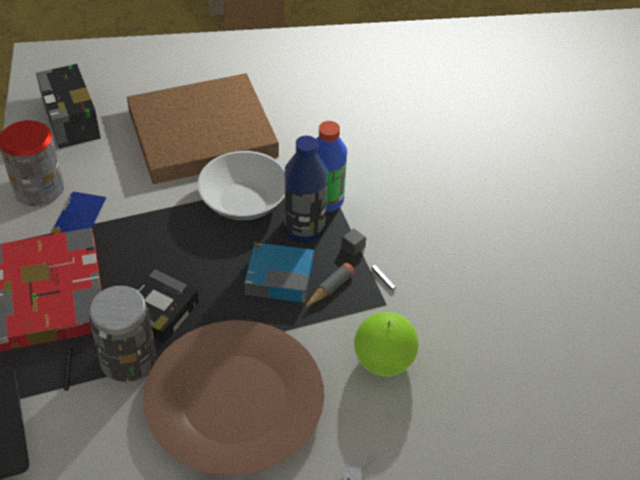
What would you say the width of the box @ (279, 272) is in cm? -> Something like 9 cm.
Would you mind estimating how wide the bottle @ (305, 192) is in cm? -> I'd estimate 6 cm.
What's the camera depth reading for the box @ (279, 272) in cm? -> I'd estimate 131 cm.
